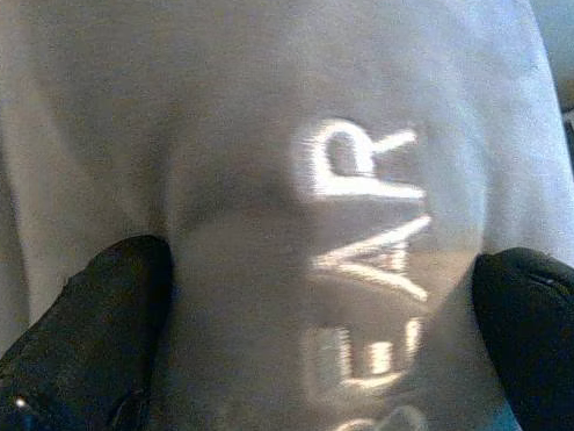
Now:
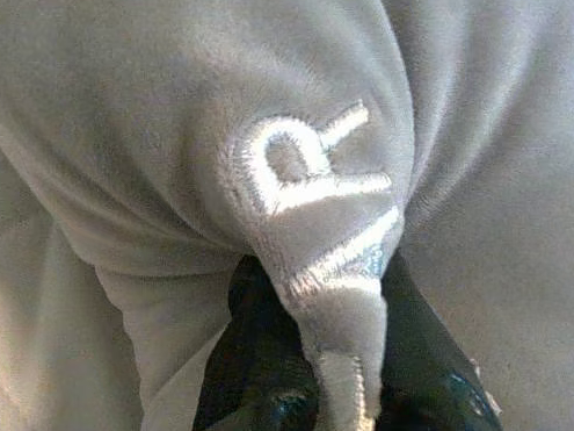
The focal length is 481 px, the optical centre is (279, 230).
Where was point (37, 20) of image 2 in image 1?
out of view
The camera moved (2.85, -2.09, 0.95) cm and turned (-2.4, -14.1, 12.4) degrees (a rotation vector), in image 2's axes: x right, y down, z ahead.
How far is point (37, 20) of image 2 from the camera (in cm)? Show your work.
Same point in image 1: out of view, so can't triangulate
Estimated depth: about 7.2 cm
